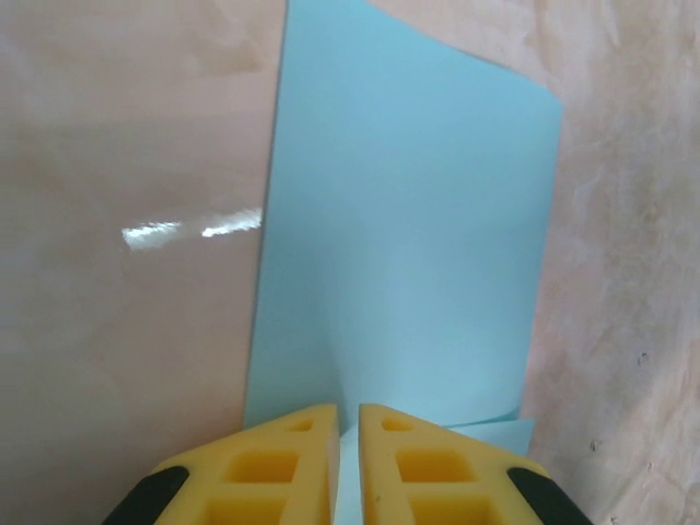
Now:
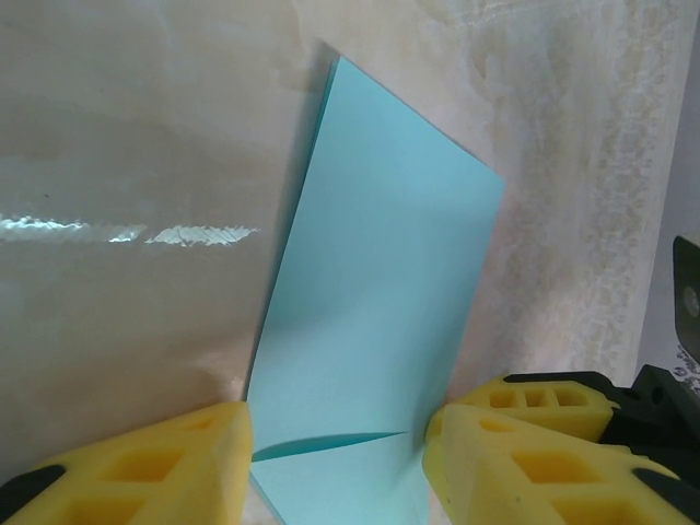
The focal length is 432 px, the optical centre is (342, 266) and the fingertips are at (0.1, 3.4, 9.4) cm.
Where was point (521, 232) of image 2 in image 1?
[602, 160]
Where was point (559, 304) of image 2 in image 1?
[674, 231]
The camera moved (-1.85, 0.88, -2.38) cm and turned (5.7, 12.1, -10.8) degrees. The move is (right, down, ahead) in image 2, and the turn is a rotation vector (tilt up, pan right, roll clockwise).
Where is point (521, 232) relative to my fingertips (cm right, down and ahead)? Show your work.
Match in image 1: (602, 160)
Lens distortion: small, but the point shifts too little to triangulate reliably
Depth by eye: about 20.4 cm
Right of the camera = (x - centre x) * depth / focal length = (521 - 342) * 20.4 / 432 = 8.5 cm
Down from the camera = (y - centre y) * depth / focal length = (232 - 266) * 20.4 / 432 = -1.6 cm
From the fingertips = (right, down, depth) - fingertips = (8.5, -1.6, 20.4) - (0.1, 3.4, 9.4) = (8.4, -5.0, 11.0) cm
Between the fingers? no
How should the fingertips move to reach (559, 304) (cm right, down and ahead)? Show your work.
Match in image 1: (674, 231)
Lens distortion: small
Corrected for the turn = (674, 231) rotated by (-5.7, -12.1, 10.8) degrees = (546, 323)
Shift in y = 323 - 304 = 19 px
Pixels from centre = 323 - 266 = 57 px
Depth = (focal length * move down - pixels from centre * move ahead) / shift = (432 * 0.88 - 57 * (-2.38)) / 19 = (380.16 - (-135.66)) / 19 = 515.82 / 19 = 27.1 cm
Right of the camera = (x - centre x) * depth / focal length = (559 - 342) * 27.1 / 432 = 13.6 cm
Down from the camera = (y - centre y) * depth / focal length = (304 - 266) * 27.1 / 432 = 2.4 cm
From the fingertips = (right, down, depth) - fingertips = (13.6, 2.4, 27.1) - (0.1, 3.4, 9.4) = (13.5, -1.0, 17.7) cm
Between the fingers? no
